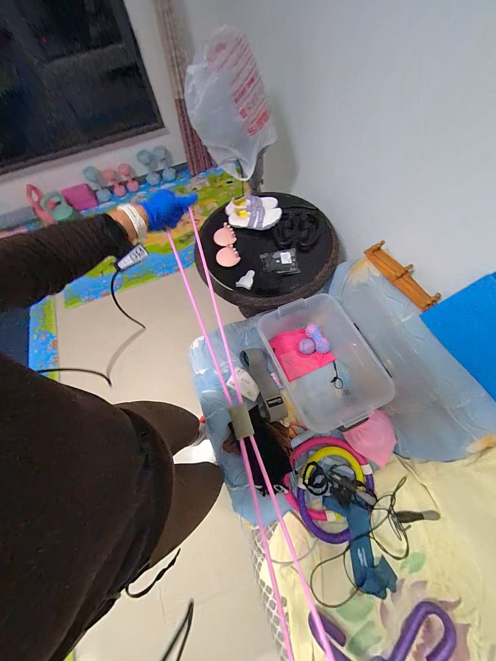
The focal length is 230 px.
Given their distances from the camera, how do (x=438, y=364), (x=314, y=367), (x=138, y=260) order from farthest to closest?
(x=314, y=367), (x=438, y=364), (x=138, y=260)

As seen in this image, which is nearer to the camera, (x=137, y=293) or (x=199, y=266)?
(x=199, y=266)

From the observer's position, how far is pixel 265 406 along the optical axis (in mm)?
904

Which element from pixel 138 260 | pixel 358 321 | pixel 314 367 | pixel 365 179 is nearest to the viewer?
pixel 138 260

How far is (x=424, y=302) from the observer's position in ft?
2.431

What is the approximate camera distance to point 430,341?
28.97 inches

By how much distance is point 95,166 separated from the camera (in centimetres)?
166.4

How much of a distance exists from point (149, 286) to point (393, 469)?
65.89 inches

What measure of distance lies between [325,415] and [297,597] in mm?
561

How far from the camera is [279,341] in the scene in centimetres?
102.7

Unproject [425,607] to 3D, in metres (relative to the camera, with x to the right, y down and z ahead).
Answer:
(0.541, 0.844, 0.703)

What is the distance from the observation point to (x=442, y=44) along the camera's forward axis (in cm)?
99.2

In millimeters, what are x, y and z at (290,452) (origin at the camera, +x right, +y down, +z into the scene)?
(153, 441, 835)

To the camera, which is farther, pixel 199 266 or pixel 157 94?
pixel 157 94

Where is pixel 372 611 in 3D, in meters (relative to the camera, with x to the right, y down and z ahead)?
(0.381, 0.862, 0.706)

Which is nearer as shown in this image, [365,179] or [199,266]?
[199,266]

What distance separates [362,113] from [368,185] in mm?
451

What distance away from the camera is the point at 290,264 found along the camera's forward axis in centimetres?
93.4

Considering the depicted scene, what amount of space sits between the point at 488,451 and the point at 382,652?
66.6 centimetres

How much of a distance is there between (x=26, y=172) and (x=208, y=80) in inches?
60.42

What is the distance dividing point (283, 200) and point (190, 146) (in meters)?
1.300

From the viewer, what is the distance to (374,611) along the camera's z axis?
2.315 ft

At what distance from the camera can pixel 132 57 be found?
126.2 cm
